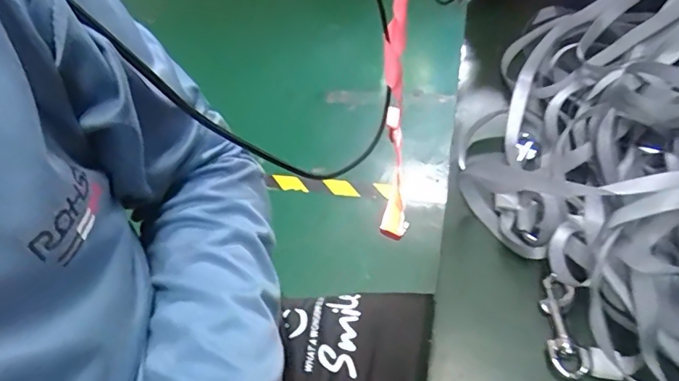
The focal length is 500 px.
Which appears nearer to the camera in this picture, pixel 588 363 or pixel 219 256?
pixel 588 363

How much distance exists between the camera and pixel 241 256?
32.8 centimetres

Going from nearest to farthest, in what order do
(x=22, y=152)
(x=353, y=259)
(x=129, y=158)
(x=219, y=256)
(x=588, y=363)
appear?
(x=22, y=152)
(x=588, y=363)
(x=129, y=158)
(x=219, y=256)
(x=353, y=259)

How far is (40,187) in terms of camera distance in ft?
0.716

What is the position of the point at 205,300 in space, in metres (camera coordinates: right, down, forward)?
(-0.076, 0.063, 0.288)

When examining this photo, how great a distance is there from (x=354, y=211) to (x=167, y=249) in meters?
1.105

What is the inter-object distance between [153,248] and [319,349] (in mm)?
176

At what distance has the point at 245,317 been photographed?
0.290 metres

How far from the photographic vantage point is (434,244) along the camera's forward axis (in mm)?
1300

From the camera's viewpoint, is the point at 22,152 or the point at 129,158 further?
the point at 129,158

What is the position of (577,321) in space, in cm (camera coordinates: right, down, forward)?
(12.4, 6.8, 25.4)

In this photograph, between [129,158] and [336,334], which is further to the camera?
[336,334]

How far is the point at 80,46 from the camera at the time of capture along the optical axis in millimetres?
235

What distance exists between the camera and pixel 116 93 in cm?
25.0

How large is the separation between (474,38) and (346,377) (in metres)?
0.320

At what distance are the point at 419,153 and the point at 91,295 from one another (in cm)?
150.3

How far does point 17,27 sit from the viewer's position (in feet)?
0.706

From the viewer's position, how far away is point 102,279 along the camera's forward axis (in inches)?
10.19

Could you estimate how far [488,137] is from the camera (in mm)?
353

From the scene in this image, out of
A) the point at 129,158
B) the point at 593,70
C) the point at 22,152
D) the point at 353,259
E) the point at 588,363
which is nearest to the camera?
the point at 22,152

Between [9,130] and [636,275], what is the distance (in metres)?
0.278

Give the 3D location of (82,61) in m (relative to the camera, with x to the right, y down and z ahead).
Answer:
(-0.119, -0.060, 0.240)

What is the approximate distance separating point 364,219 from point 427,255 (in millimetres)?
205
